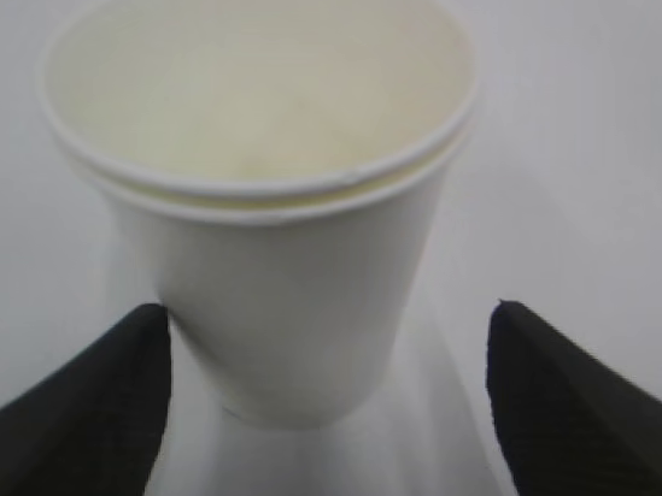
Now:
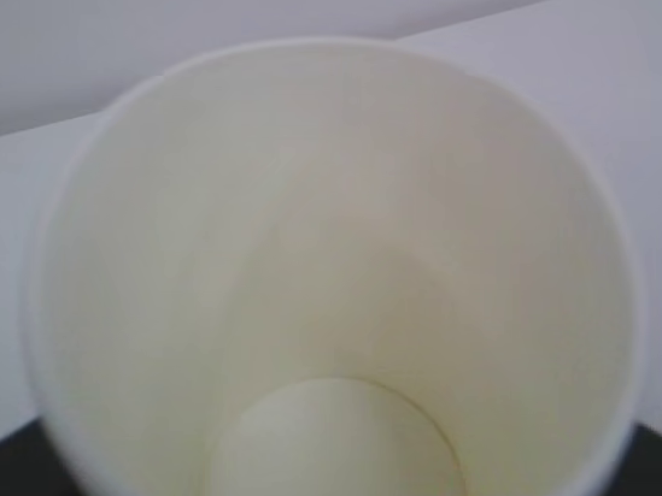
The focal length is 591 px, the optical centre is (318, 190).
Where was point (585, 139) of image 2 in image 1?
out of view
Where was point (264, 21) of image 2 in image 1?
out of view
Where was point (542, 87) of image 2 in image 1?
out of view
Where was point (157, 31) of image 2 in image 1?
out of view
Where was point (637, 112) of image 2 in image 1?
out of view
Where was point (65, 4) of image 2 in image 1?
out of view
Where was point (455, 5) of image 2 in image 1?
out of view
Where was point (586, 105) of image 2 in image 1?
out of view
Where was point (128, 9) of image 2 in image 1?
out of view
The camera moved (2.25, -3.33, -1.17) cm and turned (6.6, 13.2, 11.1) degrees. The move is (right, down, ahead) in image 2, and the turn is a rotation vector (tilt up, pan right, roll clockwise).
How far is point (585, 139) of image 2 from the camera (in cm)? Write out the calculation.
Same point in image 1: out of view, so can't triangulate
Estimated depth: about 31.5 cm
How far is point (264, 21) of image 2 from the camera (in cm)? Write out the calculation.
Same point in image 1: out of view, so can't triangulate
Estimated depth: about 41.5 cm
